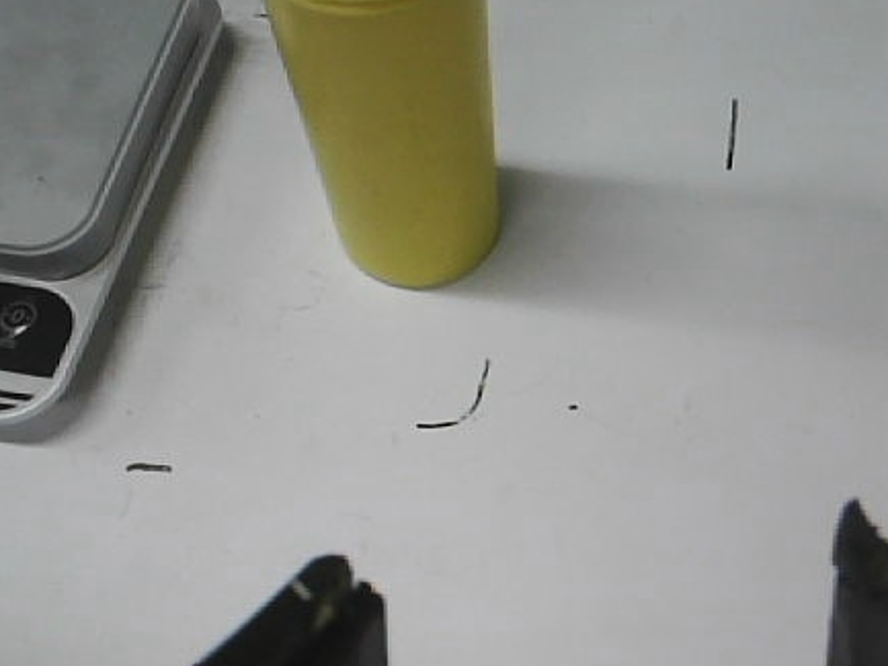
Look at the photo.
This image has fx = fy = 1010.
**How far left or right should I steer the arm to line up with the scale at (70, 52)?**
left: 7.9 in

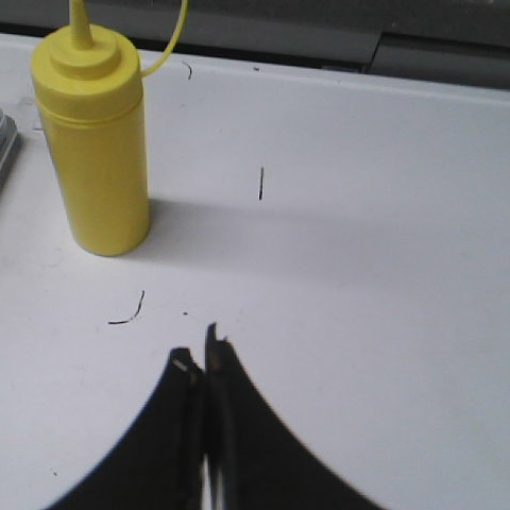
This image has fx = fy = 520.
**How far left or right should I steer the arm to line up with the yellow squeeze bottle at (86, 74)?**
left: 2.4 in

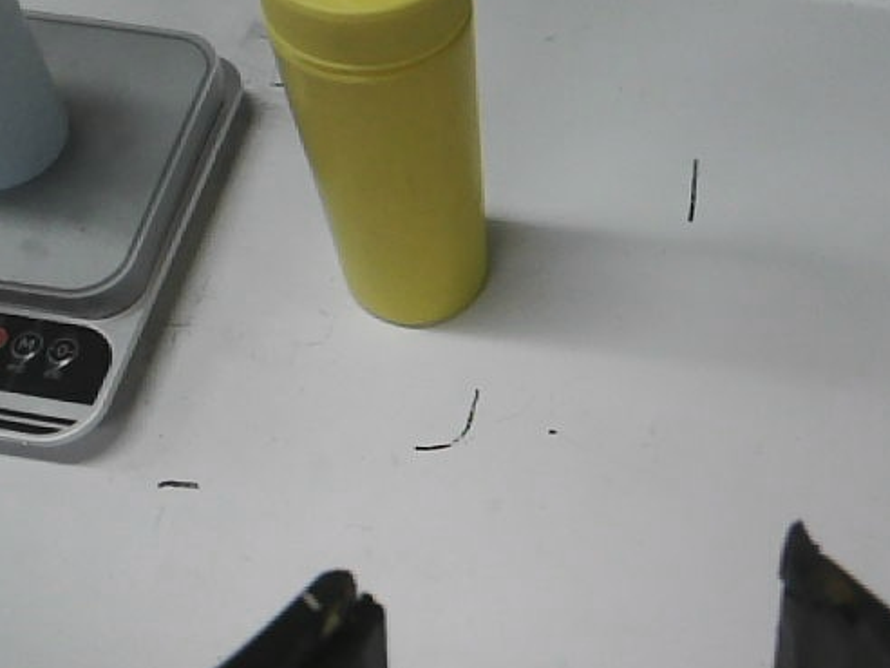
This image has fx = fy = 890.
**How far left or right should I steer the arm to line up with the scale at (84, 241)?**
left: 7.7 in

